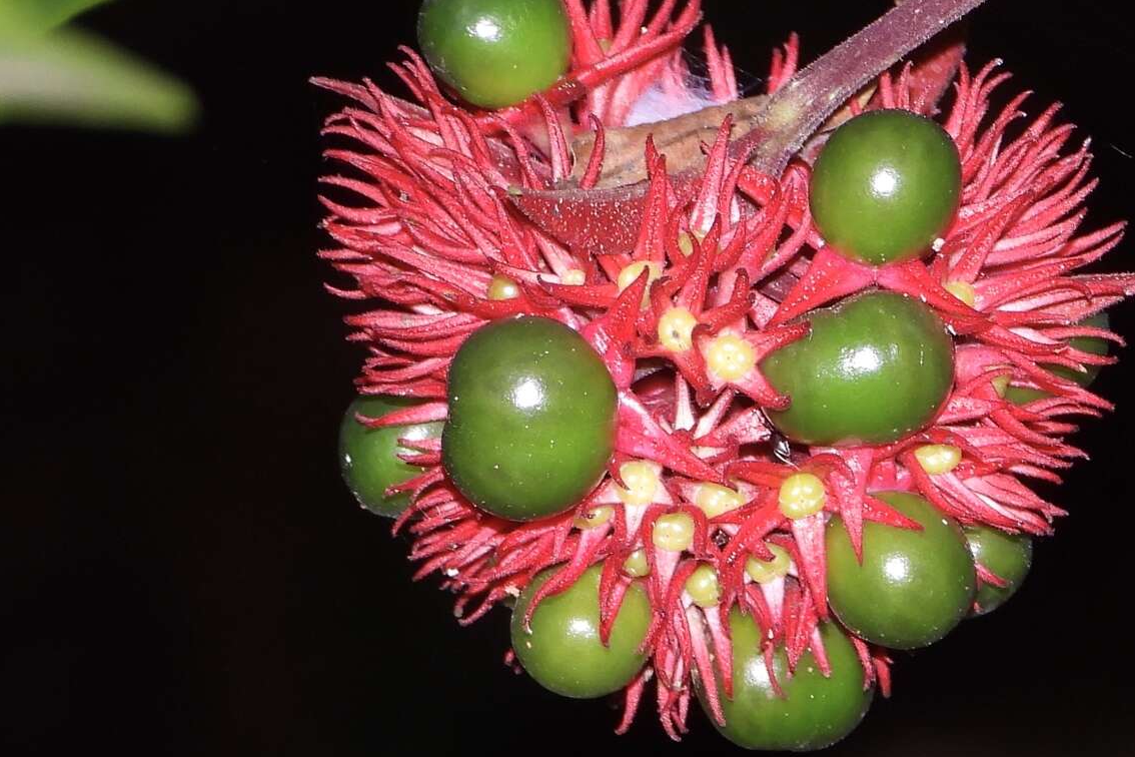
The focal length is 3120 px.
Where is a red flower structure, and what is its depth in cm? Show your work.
Location: (715, 341)
Edge pixels: (326, 205), (1077, 458)
Apparent span = √((1077 − 326)² + (458 − 205)²) = 792 px
Actual span ≈ 3.4 cm
Depth = focal length × actual span / apparent span = 3120 × 3.4 / 792 = 13.4 cm
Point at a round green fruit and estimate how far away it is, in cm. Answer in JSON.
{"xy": [527, 419], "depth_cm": 12.2}
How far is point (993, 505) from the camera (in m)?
0.137
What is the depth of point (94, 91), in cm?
7.0
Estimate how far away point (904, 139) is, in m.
0.124
